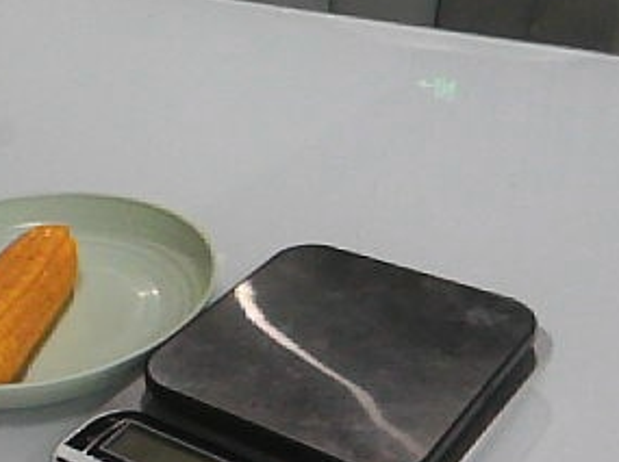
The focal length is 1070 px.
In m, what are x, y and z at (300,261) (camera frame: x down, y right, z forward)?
(0.015, -0.004, 0.538)

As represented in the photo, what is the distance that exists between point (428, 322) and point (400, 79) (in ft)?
1.398

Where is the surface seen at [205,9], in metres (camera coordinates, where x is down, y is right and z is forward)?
(-0.219, -0.104, 1.067)

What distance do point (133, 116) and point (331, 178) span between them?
0.194 metres

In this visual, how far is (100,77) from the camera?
0.902 m

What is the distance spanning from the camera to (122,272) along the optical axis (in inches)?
23.39

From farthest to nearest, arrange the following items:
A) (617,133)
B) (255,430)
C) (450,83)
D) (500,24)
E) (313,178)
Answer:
(500,24) > (450,83) > (617,133) > (313,178) > (255,430)

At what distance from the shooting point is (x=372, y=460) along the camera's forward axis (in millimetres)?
404

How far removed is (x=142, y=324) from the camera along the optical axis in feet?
1.793

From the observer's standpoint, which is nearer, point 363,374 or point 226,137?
point 363,374

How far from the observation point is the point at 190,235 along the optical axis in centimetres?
58.9

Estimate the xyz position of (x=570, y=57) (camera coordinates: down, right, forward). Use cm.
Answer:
(-14.2, 21.3, 91.8)

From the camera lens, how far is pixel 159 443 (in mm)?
433

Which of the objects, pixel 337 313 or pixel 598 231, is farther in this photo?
pixel 598 231

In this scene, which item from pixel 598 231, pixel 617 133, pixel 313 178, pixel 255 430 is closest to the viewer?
pixel 255 430

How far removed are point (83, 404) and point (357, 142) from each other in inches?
13.48

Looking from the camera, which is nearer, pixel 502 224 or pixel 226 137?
pixel 502 224

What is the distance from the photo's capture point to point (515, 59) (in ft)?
3.004

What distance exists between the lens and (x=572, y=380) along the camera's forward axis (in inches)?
20.30

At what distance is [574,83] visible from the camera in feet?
2.830

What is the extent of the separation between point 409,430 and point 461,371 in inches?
1.78

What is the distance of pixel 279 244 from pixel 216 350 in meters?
0.176

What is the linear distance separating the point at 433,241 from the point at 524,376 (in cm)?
17.6
